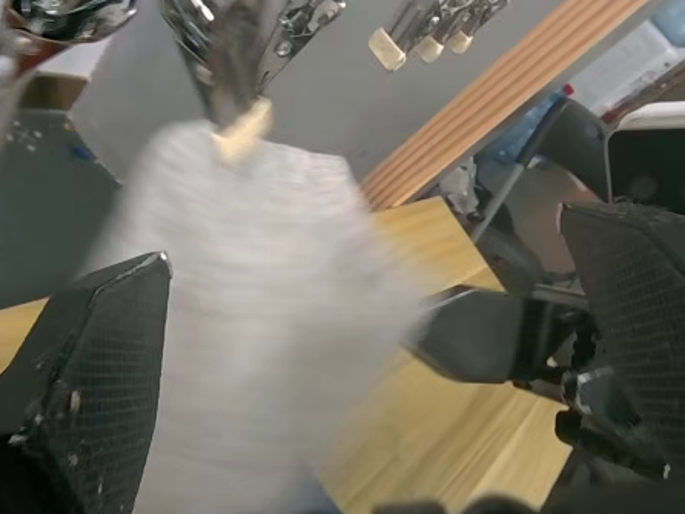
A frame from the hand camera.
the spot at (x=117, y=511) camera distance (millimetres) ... 76
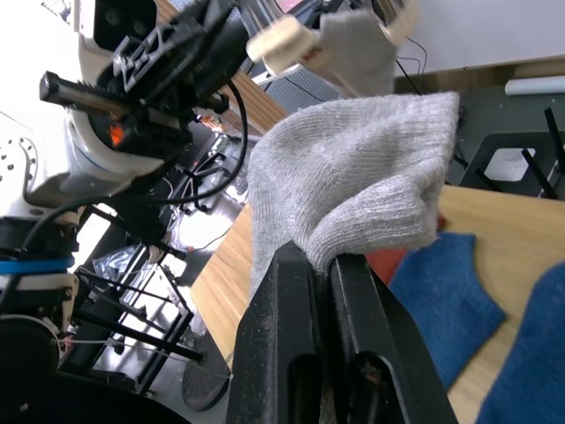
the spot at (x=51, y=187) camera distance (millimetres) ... 226
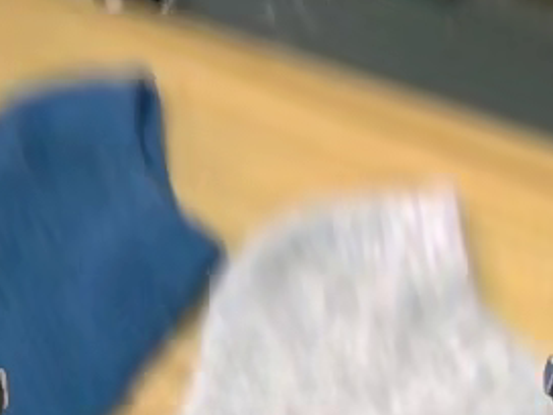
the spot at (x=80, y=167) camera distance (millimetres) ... 241
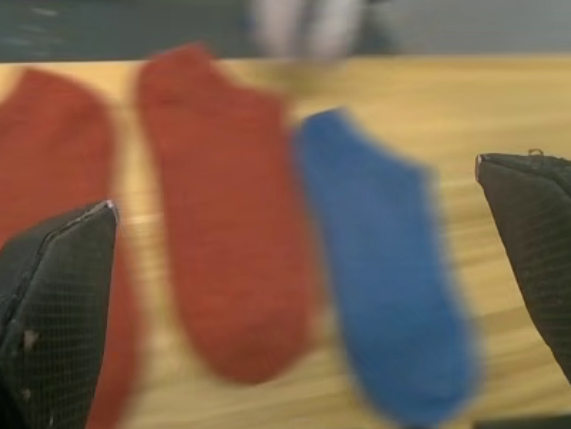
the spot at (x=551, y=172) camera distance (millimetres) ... 84
